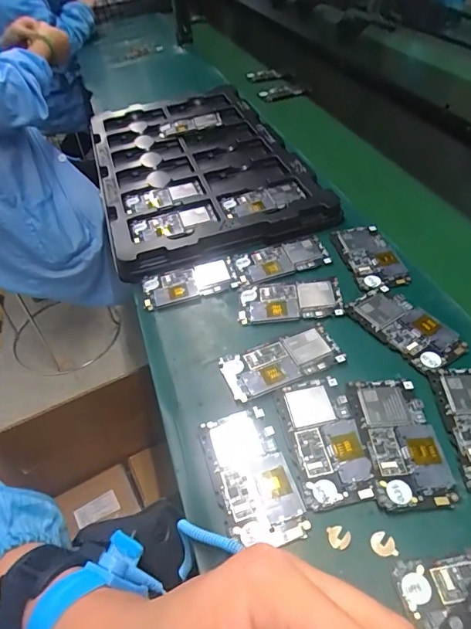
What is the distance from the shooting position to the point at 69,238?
1095 millimetres

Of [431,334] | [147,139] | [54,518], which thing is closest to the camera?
[54,518]

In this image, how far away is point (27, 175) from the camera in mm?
1014

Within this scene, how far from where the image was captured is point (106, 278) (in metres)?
1.170

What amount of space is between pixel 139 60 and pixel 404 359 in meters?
1.445

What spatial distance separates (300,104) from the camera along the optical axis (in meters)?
1.083

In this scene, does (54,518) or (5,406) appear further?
(5,406)

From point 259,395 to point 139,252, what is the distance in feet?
0.916

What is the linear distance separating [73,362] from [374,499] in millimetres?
1230

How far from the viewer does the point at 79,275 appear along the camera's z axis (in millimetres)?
1149

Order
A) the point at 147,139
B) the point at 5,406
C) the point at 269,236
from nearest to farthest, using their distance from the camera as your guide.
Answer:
1. the point at 269,236
2. the point at 147,139
3. the point at 5,406

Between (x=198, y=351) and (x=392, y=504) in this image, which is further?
(x=198, y=351)

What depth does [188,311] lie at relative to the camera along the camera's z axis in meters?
0.563

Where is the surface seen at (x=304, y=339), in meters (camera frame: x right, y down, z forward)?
(0.078, 0.028, 0.498)

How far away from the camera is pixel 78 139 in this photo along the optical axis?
182.9 centimetres

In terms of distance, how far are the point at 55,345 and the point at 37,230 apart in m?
0.501

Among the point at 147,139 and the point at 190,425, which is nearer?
the point at 190,425

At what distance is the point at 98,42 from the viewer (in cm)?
166.5

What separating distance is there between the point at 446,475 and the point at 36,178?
3.329ft

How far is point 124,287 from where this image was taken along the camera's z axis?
1.197 metres

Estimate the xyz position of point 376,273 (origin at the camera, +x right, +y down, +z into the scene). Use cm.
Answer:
(18.0, -5.2, 56.5)

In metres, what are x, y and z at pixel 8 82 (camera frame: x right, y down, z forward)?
(-0.451, -0.460, 0.878)

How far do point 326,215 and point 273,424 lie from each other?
35.0 centimetres
